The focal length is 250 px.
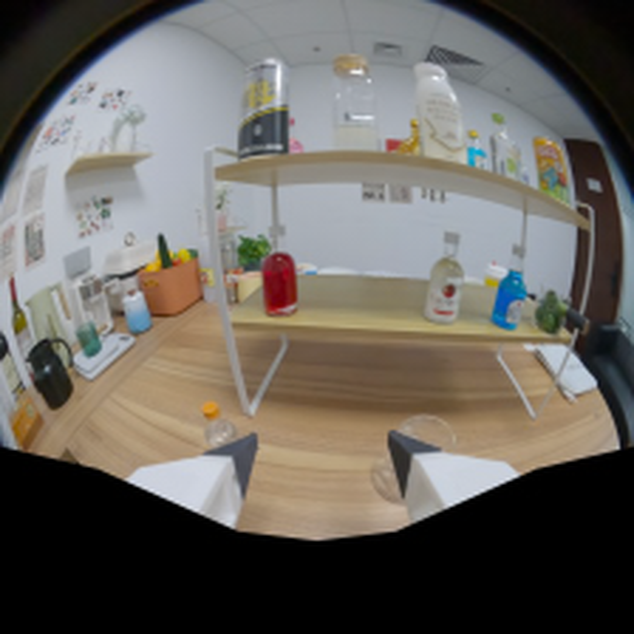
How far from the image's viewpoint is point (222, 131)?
1.244m

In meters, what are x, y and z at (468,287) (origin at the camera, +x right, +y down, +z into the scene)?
(0.262, -0.054, 0.369)

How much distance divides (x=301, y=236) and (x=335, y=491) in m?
1.999

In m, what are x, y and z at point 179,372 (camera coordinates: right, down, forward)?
(-0.273, 0.106, 0.430)

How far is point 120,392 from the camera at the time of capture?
0.355m

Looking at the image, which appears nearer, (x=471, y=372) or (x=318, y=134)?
(x=471, y=372)

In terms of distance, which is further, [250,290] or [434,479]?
[250,290]

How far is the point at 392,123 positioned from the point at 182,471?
225.9 centimetres

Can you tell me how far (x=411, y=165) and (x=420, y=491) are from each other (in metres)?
0.227

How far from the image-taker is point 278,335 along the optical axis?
561 millimetres

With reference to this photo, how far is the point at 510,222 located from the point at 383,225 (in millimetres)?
1262

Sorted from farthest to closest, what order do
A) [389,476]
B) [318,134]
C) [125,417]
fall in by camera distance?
[318,134] > [125,417] > [389,476]

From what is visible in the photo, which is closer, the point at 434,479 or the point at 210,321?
the point at 434,479

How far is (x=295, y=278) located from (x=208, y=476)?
0.740 feet

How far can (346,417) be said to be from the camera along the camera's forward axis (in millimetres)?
338

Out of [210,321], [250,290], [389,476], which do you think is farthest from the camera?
[250,290]

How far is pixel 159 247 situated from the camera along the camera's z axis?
569mm

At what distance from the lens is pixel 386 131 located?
150.5 centimetres

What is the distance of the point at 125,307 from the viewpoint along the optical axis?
0.535 meters

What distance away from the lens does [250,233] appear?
1.991m

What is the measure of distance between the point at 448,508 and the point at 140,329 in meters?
0.750

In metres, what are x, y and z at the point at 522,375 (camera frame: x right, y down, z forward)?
(0.430, 0.118, 0.371)

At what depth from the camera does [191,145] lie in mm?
1000
